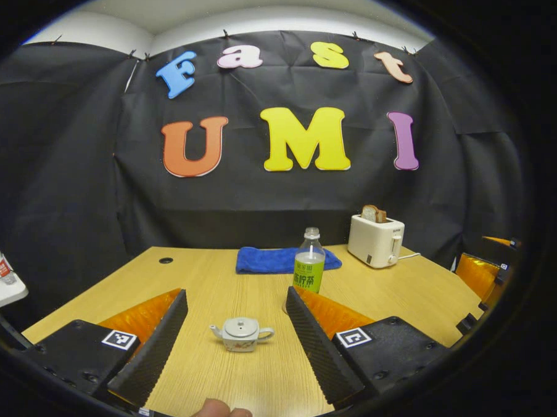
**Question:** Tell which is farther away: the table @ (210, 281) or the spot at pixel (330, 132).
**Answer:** The spot at pixel (330, 132)

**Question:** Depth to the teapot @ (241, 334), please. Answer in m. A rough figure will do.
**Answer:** 0.23 m

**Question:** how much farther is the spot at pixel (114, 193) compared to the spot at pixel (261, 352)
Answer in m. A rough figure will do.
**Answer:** 0.44 m

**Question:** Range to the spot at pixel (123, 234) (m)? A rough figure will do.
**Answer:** 0.72 m

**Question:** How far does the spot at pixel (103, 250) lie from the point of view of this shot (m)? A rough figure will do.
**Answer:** 0.61 m

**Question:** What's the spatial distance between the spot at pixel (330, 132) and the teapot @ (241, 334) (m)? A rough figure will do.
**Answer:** 0.79 m

